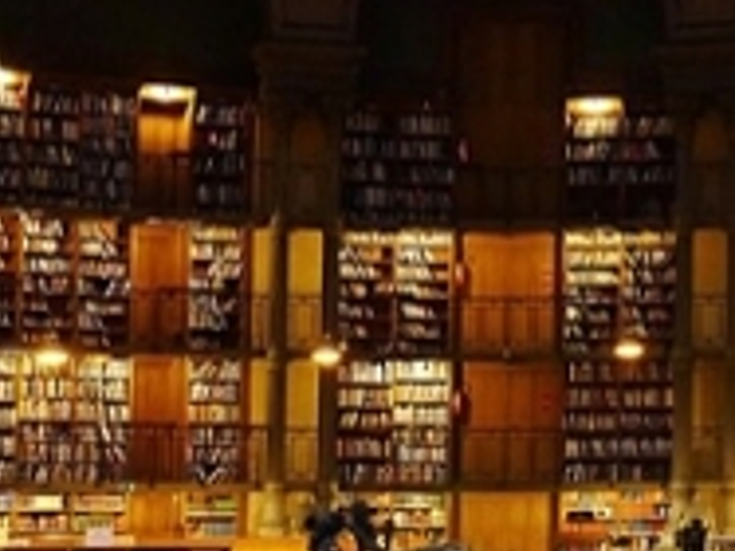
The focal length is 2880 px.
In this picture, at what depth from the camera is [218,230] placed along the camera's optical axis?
94.4 feet

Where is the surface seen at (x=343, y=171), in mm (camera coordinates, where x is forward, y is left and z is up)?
(29122, 237, 1052)

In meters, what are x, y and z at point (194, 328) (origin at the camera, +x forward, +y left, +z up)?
(28.47, 1.70, -0.52)

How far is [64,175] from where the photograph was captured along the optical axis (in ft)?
91.8

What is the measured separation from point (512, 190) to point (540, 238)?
0.59m

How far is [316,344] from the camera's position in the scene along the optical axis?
1105 inches

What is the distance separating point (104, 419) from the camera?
28.1 m

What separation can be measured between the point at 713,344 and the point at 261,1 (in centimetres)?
562

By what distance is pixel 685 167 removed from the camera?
2869 centimetres

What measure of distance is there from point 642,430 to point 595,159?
9.17ft

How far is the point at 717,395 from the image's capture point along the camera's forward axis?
28425 mm

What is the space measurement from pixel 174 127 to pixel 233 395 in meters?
2.72

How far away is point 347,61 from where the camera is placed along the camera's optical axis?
28.6 metres

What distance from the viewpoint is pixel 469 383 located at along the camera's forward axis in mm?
29235

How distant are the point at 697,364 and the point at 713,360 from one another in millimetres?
169

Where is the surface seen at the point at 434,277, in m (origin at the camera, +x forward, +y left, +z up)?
(29.25, -0.68, -0.02)

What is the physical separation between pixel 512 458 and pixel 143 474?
3720 millimetres

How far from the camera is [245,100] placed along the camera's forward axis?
2891 cm
